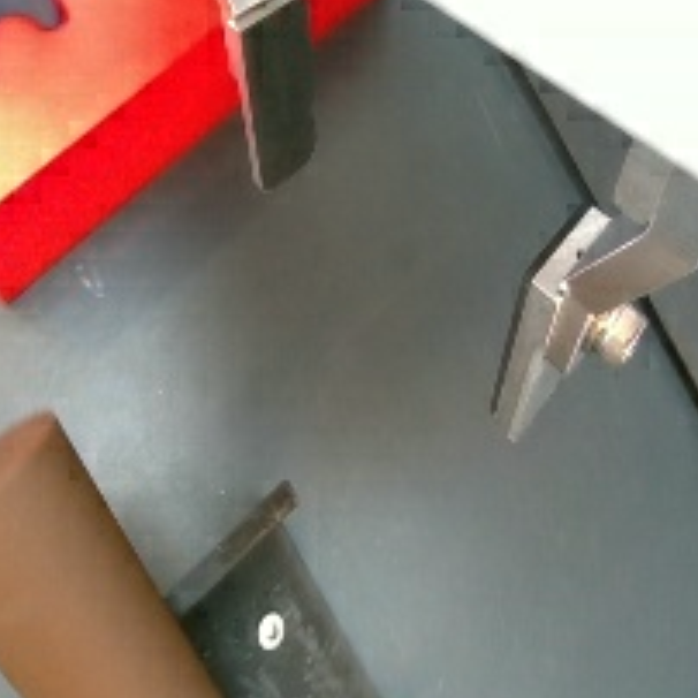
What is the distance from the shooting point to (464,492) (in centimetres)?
24.8

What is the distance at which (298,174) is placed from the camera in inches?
10.30

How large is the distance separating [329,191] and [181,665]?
17.4cm

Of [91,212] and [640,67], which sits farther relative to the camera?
[91,212]

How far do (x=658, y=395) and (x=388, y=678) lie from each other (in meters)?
0.18

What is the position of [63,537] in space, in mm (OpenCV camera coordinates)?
(-63, 31, 118)

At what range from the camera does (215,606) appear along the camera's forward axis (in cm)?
20.9

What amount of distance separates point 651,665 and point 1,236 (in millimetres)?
310

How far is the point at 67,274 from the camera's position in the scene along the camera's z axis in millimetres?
230

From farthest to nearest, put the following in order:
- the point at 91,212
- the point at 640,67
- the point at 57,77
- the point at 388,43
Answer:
1. the point at 388,43
2. the point at 91,212
3. the point at 57,77
4. the point at 640,67

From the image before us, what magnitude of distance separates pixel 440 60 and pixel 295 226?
11.2cm

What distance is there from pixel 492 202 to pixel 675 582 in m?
0.17

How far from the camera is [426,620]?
232mm

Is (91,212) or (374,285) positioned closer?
(91,212)

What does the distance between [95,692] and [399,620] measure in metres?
0.13

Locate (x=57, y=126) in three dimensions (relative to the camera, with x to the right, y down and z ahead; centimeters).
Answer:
(-10.1, -5.8, 19.0)

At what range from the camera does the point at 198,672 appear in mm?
151

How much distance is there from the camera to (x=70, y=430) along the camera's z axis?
0.22m

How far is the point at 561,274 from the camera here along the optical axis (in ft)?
0.34

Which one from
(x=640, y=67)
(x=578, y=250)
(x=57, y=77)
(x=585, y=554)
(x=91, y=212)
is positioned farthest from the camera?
(x=585, y=554)

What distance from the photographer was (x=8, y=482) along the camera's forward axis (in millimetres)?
110

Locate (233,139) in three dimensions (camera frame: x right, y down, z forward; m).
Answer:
(-0.055, -0.074, 0.258)

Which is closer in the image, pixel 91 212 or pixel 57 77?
pixel 57 77
